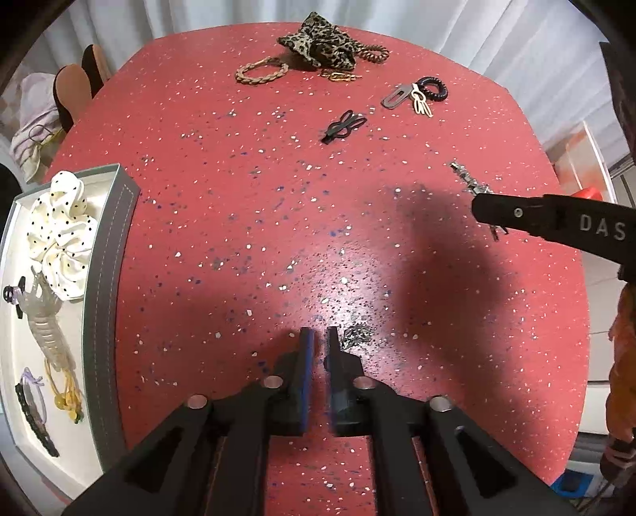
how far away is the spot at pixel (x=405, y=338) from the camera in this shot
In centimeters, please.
15.2 cm
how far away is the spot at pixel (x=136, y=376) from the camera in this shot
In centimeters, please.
12.1 cm
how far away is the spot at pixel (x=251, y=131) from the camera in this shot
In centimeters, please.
17.7 cm
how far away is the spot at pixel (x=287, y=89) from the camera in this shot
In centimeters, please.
19.7 cm
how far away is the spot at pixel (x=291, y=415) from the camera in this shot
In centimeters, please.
6.7 cm
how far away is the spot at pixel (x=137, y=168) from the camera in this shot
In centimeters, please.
15.6 cm
